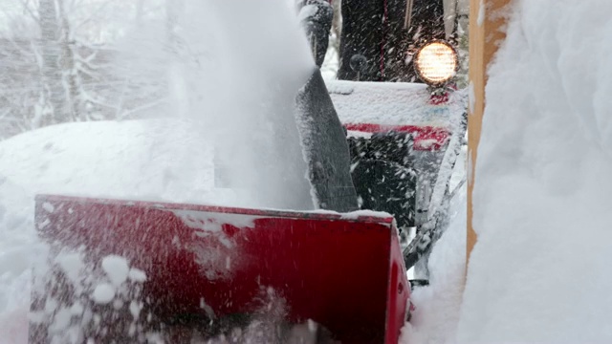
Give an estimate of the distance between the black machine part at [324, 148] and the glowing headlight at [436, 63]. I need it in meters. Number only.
0.42
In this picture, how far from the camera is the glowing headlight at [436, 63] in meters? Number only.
2.60
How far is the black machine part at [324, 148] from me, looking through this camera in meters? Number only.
2.43
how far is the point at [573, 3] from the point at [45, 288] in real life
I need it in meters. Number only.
1.21
